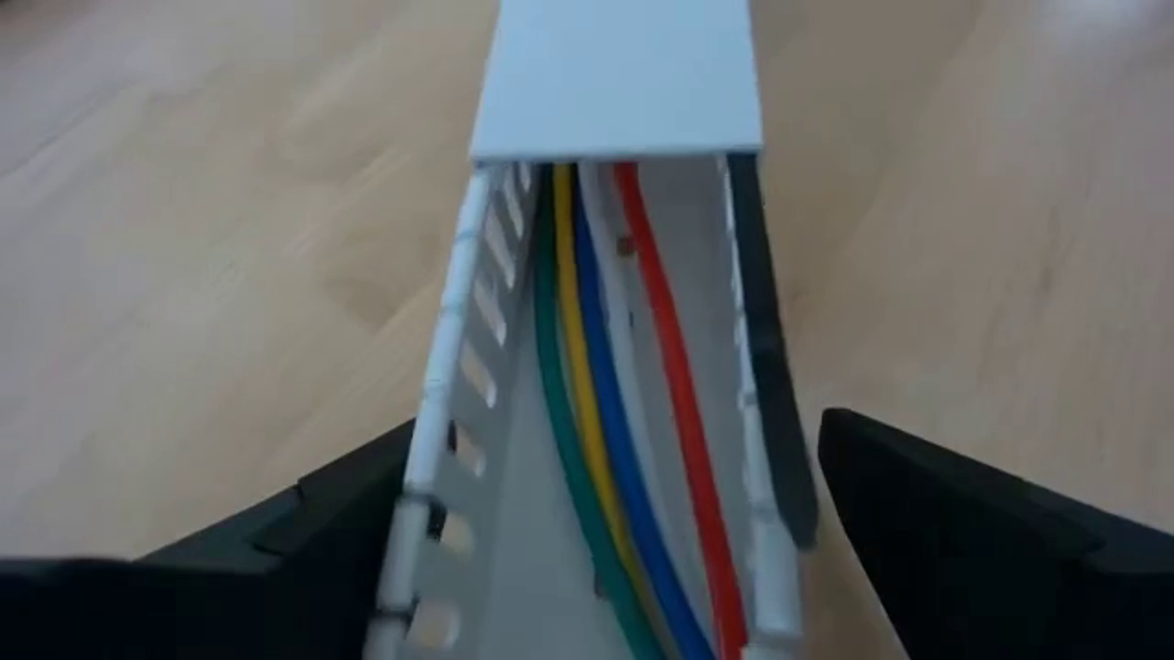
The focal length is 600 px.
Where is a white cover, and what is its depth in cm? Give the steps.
Location: (615, 83)
Edges: (485, 81), (756, 75)
Size in pixels = √((756 - 485)² + (81 - 75)²) = 271 px
Actual size ≈ 4.9 cm
Depth = focal length · actual size / size in pixels = 600 · 4.9 / 271 = 10.8 cm
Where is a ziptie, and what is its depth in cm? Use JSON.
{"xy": [780, 422], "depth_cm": 8.3}
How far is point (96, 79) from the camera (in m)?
0.20
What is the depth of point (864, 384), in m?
0.12
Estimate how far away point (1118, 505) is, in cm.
10.7
